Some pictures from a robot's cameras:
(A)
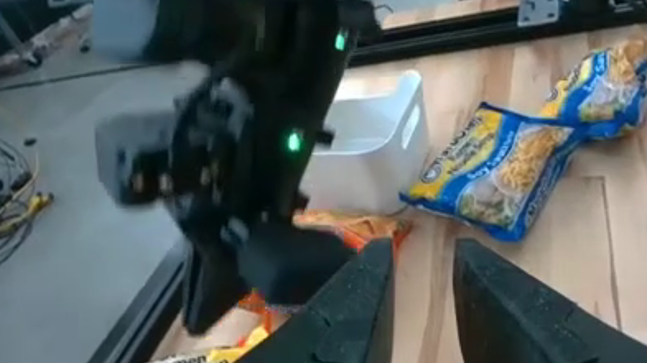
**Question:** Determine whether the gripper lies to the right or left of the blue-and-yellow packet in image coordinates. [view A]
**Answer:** Left

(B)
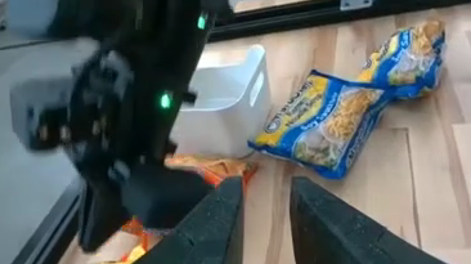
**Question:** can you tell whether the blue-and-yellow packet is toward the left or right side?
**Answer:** Right

